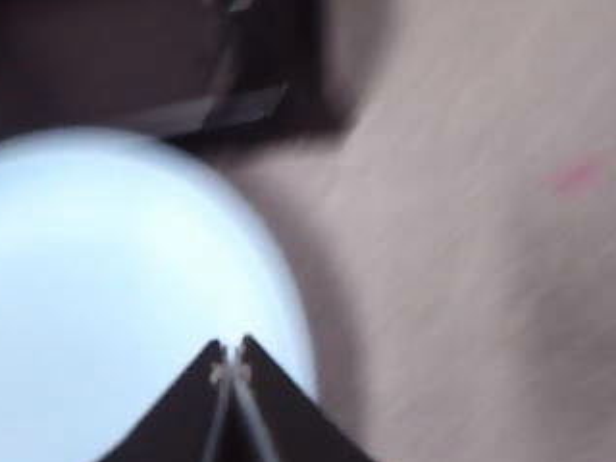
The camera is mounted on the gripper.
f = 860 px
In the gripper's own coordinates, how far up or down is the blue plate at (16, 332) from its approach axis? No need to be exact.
9 cm down
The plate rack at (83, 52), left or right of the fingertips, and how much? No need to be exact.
6 cm left
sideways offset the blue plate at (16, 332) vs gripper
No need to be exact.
8 cm left
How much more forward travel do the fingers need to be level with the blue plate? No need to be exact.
16 cm
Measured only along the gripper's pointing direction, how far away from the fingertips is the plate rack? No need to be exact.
24 cm
